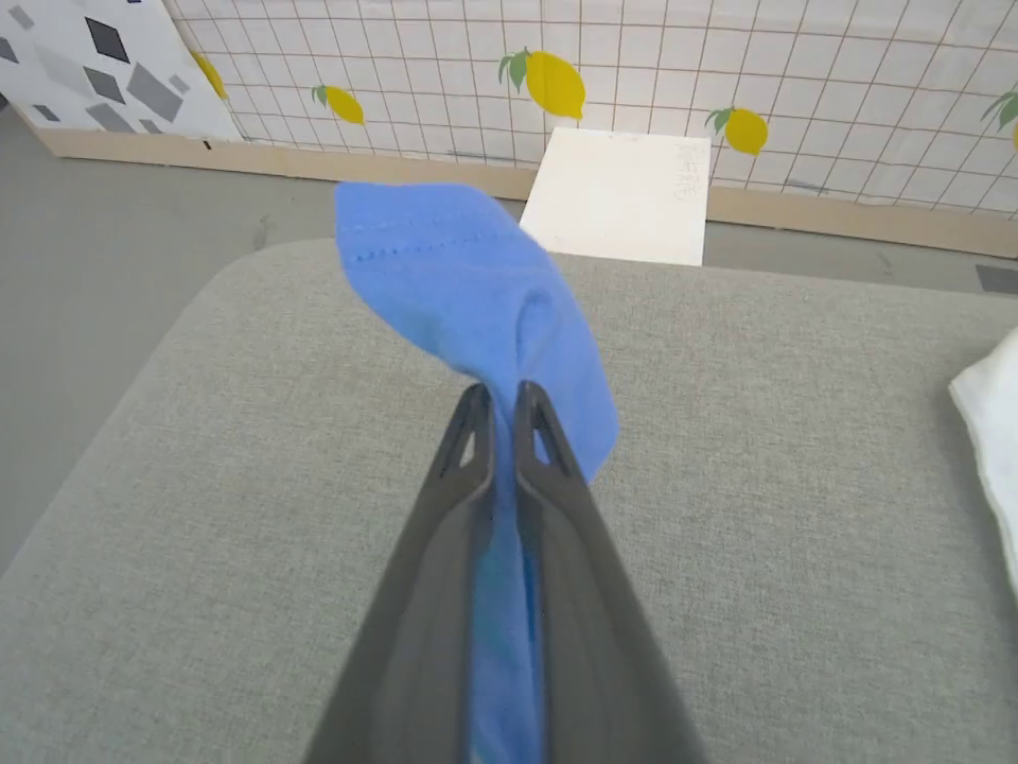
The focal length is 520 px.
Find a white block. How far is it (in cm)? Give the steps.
Pixel: (616, 205)
Endpoints: (532, 188), (706, 202)
Size in the image = √((706 - 532)² + (202 - 188)²) = 175 px
Real size ≈ 22.1 cm
Depth = focal length · real size / size in the image = 520 · 22.1 / 175 = 65.7 cm
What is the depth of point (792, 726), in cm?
16.3
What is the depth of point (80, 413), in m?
0.772
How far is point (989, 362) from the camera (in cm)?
21.6
